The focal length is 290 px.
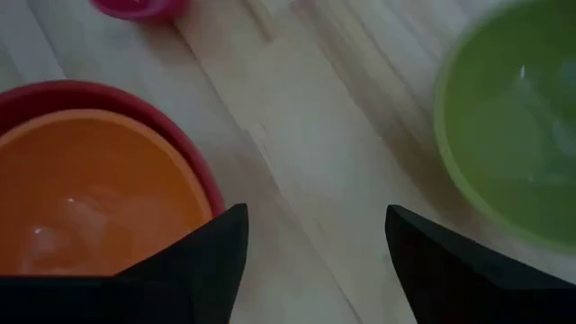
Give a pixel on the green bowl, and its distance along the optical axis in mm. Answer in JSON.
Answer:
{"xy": [513, 126], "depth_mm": 263}

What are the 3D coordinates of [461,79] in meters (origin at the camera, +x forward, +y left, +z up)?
(0.241, -0.142, 0.070)

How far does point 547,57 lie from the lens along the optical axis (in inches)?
9.93

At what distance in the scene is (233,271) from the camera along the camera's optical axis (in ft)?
0.278

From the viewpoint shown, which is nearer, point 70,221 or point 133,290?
point 133,290

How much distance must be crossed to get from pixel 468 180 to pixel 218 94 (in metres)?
0.248

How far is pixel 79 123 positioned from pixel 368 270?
274mm

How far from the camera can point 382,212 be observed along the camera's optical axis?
284 millimetres

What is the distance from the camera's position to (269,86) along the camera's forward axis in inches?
12.21

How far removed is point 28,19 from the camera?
35.2 cm

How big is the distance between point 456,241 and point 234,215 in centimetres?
6.2

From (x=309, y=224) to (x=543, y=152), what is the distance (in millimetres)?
216

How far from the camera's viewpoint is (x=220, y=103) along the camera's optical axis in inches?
12.37

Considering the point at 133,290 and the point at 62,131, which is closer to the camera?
the point at 133,290

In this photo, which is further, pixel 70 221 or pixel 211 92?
pixel 211 92

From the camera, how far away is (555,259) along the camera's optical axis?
26.3cm

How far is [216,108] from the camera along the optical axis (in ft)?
1.030

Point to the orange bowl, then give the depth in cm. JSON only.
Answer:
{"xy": [90, 198], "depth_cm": 25.6}

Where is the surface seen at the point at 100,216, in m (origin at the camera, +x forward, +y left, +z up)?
(0.261, 0.170, -0.047)
